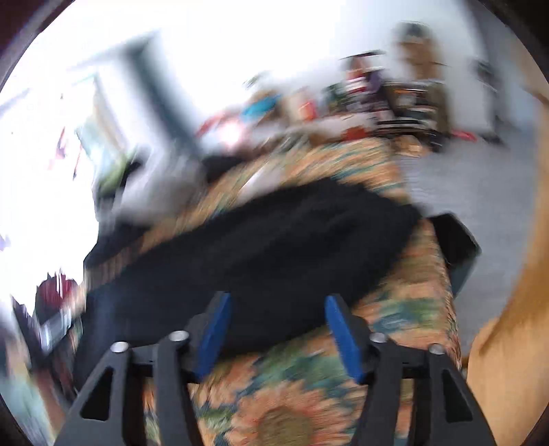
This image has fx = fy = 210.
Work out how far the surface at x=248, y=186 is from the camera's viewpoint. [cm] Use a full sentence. The camera sees the surface at x=248, y=186 at a depth of 39.7 cm.
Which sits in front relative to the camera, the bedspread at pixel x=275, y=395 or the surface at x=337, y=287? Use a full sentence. Of the bedspread at pixel x=275, y=395 and the surface at x=337, y=287, the one in front from the camera's view is the bedspread at pixel x=275, y=395.
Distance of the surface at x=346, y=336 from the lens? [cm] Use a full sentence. Relative to the camera, the surface at x=346, y=336 sits at a depth of 7.8 cm.
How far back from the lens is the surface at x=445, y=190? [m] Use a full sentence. From the lens, the surface at x=445, y=190 is about 1.051 m away.
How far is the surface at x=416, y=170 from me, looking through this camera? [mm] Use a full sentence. Seen from the camera, the surface at x=416, y=170 lies at a depth of 1305 mm.
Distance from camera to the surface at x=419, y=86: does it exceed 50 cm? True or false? true
